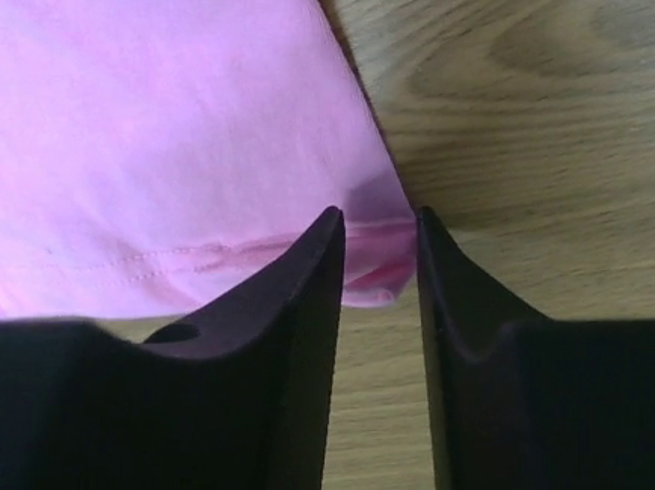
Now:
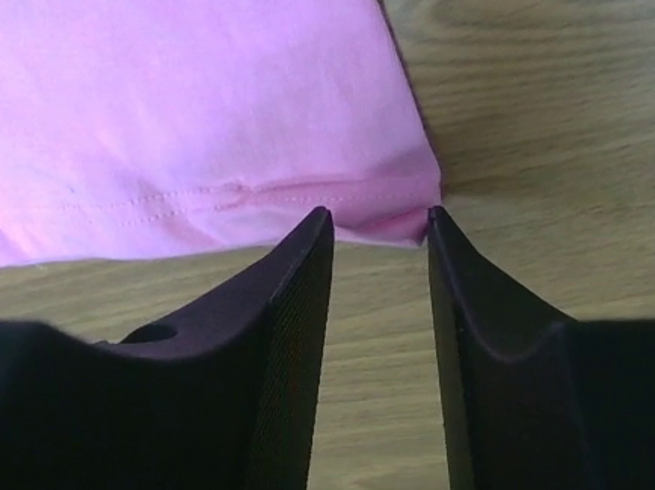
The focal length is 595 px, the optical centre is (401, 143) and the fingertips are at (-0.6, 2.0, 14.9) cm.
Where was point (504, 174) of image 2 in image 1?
[484, 238]
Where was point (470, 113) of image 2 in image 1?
[447, 180]
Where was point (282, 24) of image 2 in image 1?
[256, 93]
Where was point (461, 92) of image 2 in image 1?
[438, 160]
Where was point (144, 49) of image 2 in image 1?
[117, 115]
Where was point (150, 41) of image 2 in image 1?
[123, 108]
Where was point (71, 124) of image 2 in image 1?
[46, 187]
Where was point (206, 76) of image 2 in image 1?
[181, 141]
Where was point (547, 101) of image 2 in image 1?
[525, 170]
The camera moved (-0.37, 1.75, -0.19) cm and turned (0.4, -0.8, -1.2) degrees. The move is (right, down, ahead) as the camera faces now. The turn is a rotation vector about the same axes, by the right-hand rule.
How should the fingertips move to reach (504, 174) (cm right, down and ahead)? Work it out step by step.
Match in image 1: (484, 238)
Lens distortion: small
Corrected for the turn = (484, 238) rotated by (-0.4, 0.8, 1.2) degrees = (491, 244)
Parallax in y = 244 - 174 = 70 px
Pixels from centre = 244 - 143 = 101 px
Depth = (focal length · move down - pixels from centre · move ahead) / parallax = (595 · 1.75 - 101 · (-0.19)) / 70 = (1041.25 - (-19.19)) / 70 = 1060.44 / 70 = 15.1 cm
Right of the camera = (x - centre x) · depth / focal length = (504 - 401) · 15.1 / 595 = 2.6 cm
Down from the camera = (y - centre y) · depth / focal length = (174 - 143) · 15.1 / 595 = 0.8 cm
From the fingertips = (right, down, depth) - fingertips = (2.6, 0.8, 15.1) - (-0.6, 2.0, 14.9) = (3.2, -1.2, 0.2) cm
Between the fingers? maybe
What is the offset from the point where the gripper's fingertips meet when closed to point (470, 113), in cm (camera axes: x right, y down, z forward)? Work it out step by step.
Match in image 1: (447, 180)
Lens distortion: small
Corrected for the turn = (447, 180) rotated by (-0.4, 0.8, 1.2) degrees = (455, 185)
Parallax in y = 185 - 113 = 72 px
Pixels from centre = 185 - 143 = 42 px
Depth = (focal length · move down - pixels from centre · move ahead) / parallax = (595 · 1.75 - 42 · (-0.19)) / 72 = (1041.25 - (-7.98)) / 72 = 1049.23 / 72 = 14.6 cm
Right of the camera = (x - centre x) · depth / focal length = (470 - 401) · 14.6 / 595 = 1.7 cm
Down from the camera = (y - centre y) · depth / focal length = (113 - 143) · 14.6 / 595 = -0.7 cm
From the fingertips = (right, down, depth) - fingertips = (1.7, -0.7, 14.6) - (-0.6, 2.0, 14.9) = (2.3, -2.7, -0.3) cm
Between the fingers? no
